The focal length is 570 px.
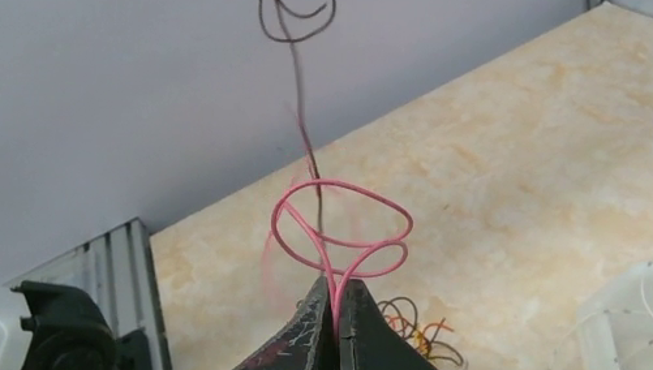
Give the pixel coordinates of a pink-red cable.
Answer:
(399, 232)

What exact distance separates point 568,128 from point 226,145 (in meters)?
0.426

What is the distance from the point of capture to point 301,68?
29.21 inches

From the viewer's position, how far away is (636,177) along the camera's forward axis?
1.712ft

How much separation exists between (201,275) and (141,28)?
0.945 ft

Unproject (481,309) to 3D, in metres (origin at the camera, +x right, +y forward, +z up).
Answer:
(0.133, 0.472, -0.107)

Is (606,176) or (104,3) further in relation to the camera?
(104,3)

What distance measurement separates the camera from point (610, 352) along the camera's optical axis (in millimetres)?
357

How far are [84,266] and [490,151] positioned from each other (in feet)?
1.698

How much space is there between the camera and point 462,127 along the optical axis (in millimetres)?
676

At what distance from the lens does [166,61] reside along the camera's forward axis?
0.683 m

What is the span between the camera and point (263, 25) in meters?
0.699

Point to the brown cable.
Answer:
(300, 91)

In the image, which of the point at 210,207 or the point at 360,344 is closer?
the point at 360,344

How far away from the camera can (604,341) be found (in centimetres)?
36.5

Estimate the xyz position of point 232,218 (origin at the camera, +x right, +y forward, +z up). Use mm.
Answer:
(-113, 695, -41)

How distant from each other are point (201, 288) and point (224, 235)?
80mm

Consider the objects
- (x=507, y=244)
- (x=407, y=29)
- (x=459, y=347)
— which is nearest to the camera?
(x=459, y=347)

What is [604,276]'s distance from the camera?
45.3 cm
